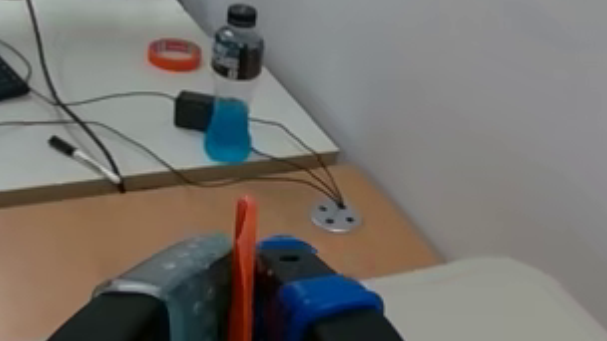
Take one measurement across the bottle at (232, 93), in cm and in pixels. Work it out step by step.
Actual size ≈ 22.7 cm
Edges: (223, 162), (245, 4)
Size in pixels = √((245 - 223)² + (162 - 4)²) = 160 px
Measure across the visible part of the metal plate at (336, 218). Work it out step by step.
Actual size ≈ 7.0 cm
Edges: (312, 217), (362, 217)
Size in pixels = 362 - 312 = 50 px
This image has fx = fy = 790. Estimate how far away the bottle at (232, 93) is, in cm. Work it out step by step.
Depth = focal length × actual size / size in pixels = 790 × 22.7 / 160 = 112.1 cm
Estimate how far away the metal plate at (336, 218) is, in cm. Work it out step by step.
Depth = focal length × actual size / size in pixels = 790 × 7.0 / 50 = 110.6 cm
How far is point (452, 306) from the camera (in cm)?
63.8
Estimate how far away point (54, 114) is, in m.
1.153
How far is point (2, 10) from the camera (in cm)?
139.6
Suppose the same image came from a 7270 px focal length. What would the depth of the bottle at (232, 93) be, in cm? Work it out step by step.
Depth = focal length × actual size / size in pixels = 7270 × 22.7 / 160 = 1031.4 cm
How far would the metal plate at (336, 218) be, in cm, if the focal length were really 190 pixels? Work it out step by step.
Depth = focal length × actual size / size in pixels = 190 × 7.0 / 50 = 26.6 cm
